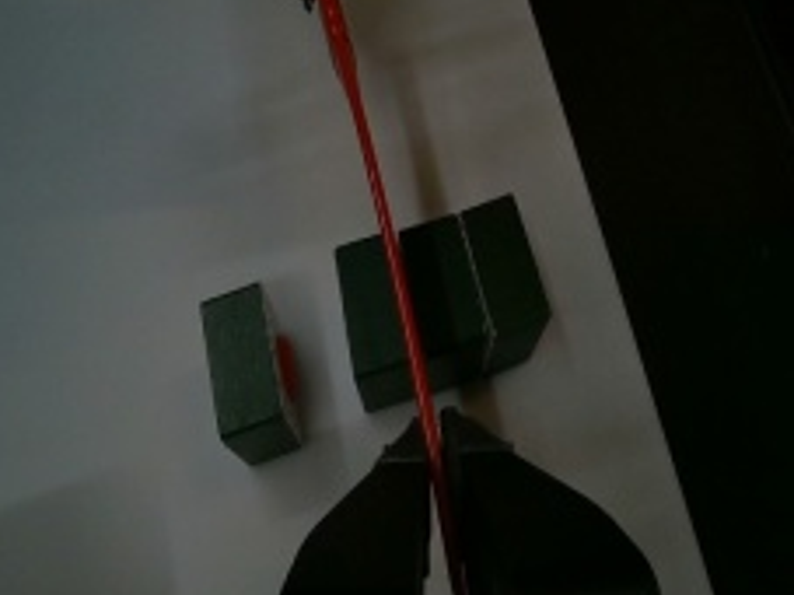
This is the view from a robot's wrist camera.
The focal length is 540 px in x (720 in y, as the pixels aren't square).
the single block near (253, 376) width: 2.2 centimetres
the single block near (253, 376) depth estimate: 17.0 centimetres
